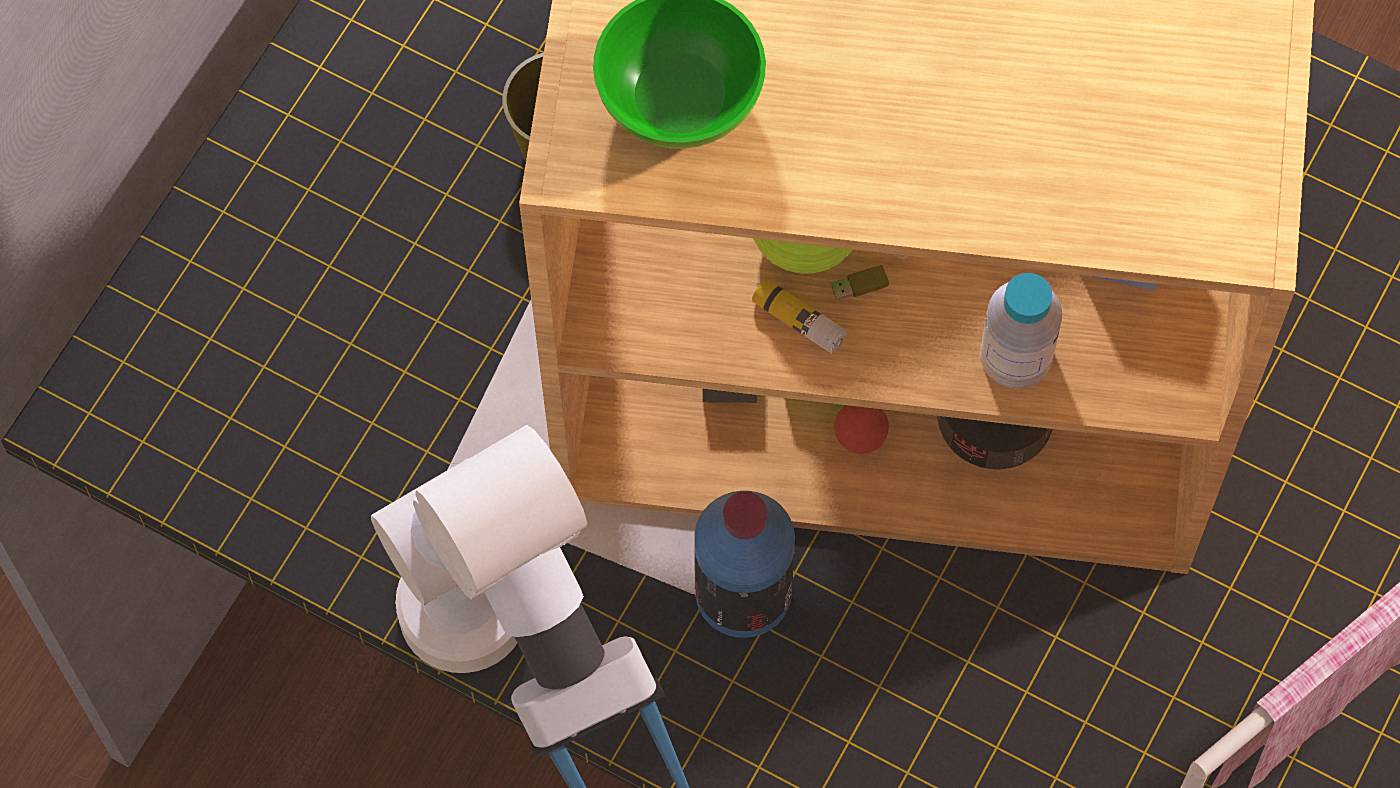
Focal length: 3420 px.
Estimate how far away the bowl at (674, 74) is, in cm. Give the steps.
Physical span ≈ 10.2 cm
Endpoints: (594, 74), (764, 74)
Span in pixels = 764 − 594 = 170 px
Distance from the camera = focal length × physical span ÷ span in pixels = 3420 × 10.2 ÷ 170 = 205.2 cm
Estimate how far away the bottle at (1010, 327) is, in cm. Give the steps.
Physical span ≈ 4.7 cm
Endpoints: (985, 323), (1057, 337)
Span in pixels = √((1057 − 985)² + (337 − 323)²) = 73 px
Distance from the camera = focal length × physical span ÷ span in pixels = 3420 × 4.7 ÷ 73 = 220.2 cm
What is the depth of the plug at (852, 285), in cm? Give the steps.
Physical span ≈ 3.7 cm
Endpoints: (833, 292), (885, 275)
Span in pixels = √((885 − 833)² + (292 − 275)²) = 55 px
Distance from the camera = focal length × physical span ÷ span in pixels = 3420 × 3.7 ÷ 55 = 230.1 cm
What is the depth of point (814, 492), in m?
2.497
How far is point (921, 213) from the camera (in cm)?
204.2
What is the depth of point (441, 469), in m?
2.520
